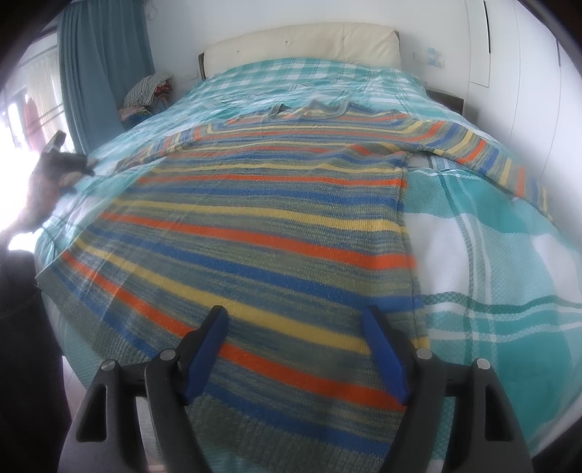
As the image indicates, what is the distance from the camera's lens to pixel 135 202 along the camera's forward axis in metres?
0.227

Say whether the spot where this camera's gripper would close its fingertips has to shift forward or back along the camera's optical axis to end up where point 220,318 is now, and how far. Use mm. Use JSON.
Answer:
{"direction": "back", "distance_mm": 31}

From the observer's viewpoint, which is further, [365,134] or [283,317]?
[365,134]

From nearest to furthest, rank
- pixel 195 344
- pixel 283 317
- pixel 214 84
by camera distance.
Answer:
pixel 195 344 < pixel 283 317 < pixel 214 84

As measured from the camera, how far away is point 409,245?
133 mm

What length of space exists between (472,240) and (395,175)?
0.290ft

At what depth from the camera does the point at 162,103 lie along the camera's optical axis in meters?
1.689

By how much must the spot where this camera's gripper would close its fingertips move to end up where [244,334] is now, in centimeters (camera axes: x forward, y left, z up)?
(-1.9, 2.7, -0.7)

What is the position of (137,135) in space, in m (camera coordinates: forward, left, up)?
(0.678, 0.660, 0.485)

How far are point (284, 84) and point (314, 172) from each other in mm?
1246

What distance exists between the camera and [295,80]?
1.076 m

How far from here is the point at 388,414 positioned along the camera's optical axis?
0.076m

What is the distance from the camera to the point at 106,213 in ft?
0.745

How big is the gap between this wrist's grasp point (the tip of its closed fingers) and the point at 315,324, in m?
0.022

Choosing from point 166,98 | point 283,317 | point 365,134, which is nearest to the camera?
point 283,317

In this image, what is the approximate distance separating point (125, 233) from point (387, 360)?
0.811ft

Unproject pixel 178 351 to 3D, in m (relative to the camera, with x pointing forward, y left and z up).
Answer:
(0.071, 0.044, -0.038)

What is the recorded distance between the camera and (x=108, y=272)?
0.497 ft

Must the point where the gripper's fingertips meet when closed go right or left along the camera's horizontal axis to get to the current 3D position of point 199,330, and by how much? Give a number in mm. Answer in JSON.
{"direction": "left", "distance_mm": 41}

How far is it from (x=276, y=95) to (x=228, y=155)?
553 millimetres

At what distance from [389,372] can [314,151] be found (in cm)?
24.0

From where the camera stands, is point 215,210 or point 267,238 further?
point 215,210

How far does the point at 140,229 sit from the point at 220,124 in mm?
369

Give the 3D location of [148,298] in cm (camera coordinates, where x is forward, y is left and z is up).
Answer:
(13.1, 10.2, -3.4)

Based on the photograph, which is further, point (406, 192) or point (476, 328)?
point (406, 192)

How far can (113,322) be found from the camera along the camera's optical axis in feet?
0.396

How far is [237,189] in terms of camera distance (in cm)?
20.3
